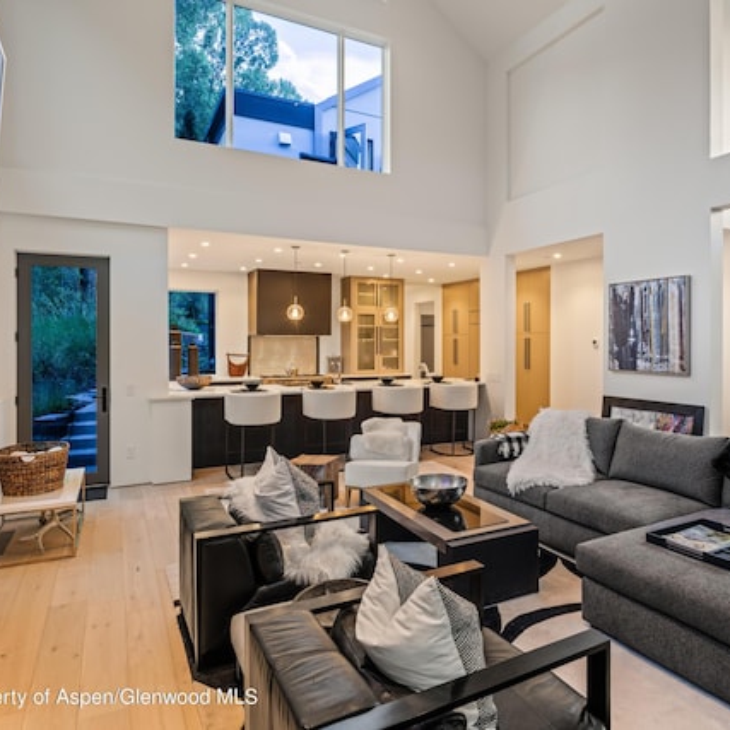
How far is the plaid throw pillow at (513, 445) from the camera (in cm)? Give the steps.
Opposite edges: (494, 438), (528, 438)
True span ≈ 28.6 cm
Span in pixels = 528 − 494 = 34 px
Focal length ≈ 570 px
Depth = focal length × true span ÷ span in pixels = 570 × 28.6 ÷ 34 = 479.5 cm
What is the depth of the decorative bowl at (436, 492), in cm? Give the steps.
Opposite edges: (412, 486), (467, 486)
True span ≈ 33.1 cm
Span in pixels = 467 − 412 = 55 px
Depth = focal length × true span ÷ span in pixels = 570 × 33.1 ÷ 55 = 343.0 cm
